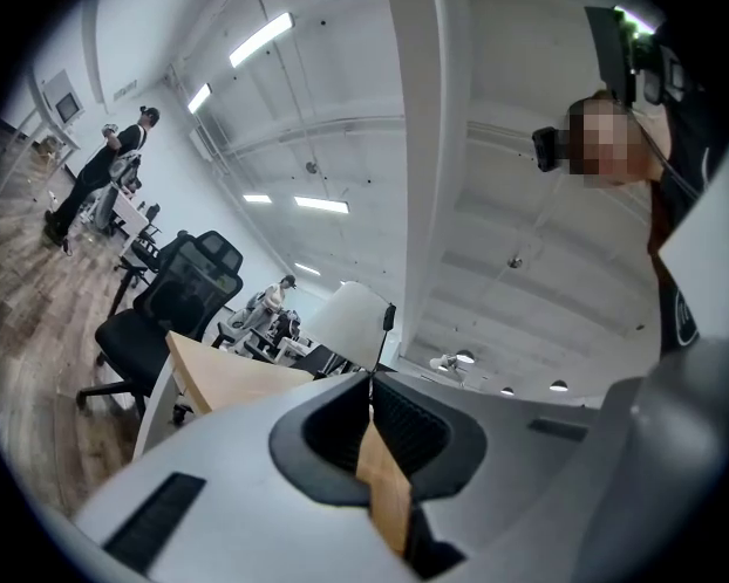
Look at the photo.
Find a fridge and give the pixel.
no fridge in view
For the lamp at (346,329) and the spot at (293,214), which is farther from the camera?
the spot at (293,214)
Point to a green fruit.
not in frame
